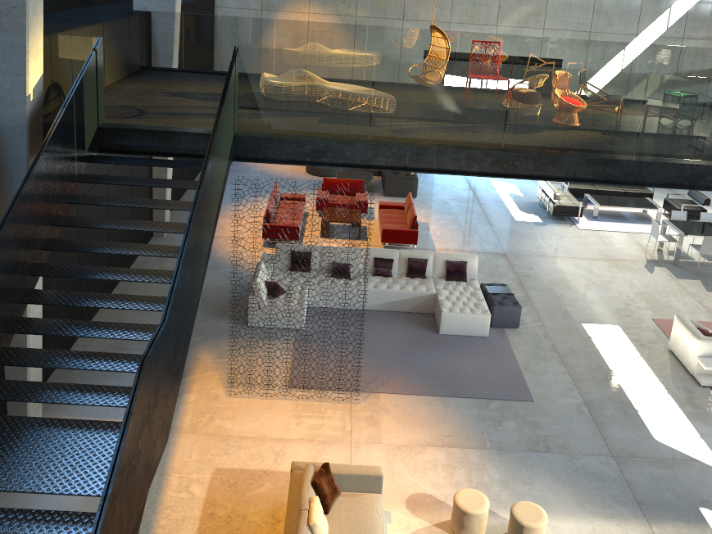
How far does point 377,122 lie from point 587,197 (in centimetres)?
741

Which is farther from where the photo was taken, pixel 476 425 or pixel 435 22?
pixel 435 22

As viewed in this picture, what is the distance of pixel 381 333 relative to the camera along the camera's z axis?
1256 centimetres

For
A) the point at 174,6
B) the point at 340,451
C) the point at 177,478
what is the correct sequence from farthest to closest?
the point at 174,6, the point at 340,451, the point at 177,478

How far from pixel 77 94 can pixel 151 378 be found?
4027 mm

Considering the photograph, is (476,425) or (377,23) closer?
(476,425)

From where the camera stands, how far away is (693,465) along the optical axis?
9928 mm

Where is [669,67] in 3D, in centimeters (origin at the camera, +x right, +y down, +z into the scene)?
(1095, -691, 2433)

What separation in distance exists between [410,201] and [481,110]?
151 inches

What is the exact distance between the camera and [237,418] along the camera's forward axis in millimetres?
10167

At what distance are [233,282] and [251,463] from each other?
5221mm

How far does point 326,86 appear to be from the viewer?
16.3 meters

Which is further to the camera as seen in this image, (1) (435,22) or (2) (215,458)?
(1) (435,22)

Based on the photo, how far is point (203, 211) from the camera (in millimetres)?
7450

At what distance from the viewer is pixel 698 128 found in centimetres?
1143

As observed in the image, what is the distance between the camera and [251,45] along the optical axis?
1141 inches

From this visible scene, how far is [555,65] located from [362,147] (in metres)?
18.1

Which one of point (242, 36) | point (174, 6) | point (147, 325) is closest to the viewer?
point (147, 325)

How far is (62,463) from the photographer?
6.24m

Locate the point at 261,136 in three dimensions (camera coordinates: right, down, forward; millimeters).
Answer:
(-1208, -1666, 9075)

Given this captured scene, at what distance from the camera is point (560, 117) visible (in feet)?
40.8

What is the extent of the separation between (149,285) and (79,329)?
6.52 m

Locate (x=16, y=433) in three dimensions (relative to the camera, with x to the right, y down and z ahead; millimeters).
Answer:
(-2949, 1428, 6533)
